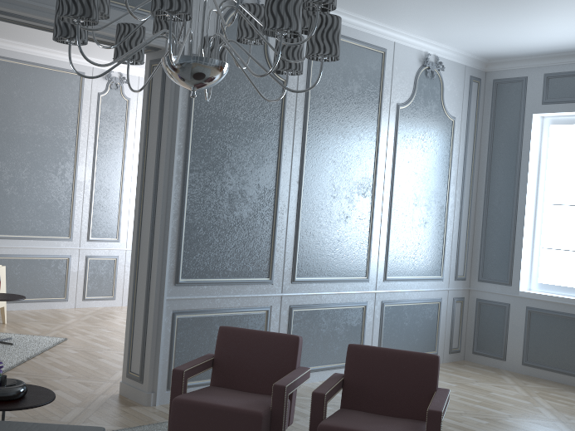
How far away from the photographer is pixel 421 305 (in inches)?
249

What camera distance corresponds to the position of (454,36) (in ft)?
19.4

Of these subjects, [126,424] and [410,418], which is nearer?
[410,418]

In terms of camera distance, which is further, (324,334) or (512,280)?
(512,280)

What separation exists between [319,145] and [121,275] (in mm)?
3948

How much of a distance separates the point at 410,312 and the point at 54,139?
4181 millimetres

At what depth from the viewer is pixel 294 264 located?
5.25 m

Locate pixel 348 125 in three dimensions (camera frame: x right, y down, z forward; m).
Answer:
(0.46, -0.68, 5.56)

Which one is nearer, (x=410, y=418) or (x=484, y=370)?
(x=410, y=418)

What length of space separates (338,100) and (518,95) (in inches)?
78.7

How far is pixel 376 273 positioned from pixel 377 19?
6.47ft

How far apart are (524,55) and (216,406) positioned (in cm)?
447

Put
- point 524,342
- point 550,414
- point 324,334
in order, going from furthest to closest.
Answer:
1. point 524,342
2. point 324,334
3. point 550,414

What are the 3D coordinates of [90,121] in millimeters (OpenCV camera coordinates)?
(-2170, -1035, 8072)

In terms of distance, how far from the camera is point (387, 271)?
236 inches

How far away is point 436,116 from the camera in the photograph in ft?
20.7

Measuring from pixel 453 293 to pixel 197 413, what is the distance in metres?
3.81

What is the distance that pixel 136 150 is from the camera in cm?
849

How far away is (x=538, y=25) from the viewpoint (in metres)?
5.41

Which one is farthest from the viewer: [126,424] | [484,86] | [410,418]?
[484,86]

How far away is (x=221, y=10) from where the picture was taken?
8.37 feet

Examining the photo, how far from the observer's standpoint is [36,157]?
302 inches

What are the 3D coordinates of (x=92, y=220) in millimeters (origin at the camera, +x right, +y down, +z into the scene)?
(-2173, 55, 8160)
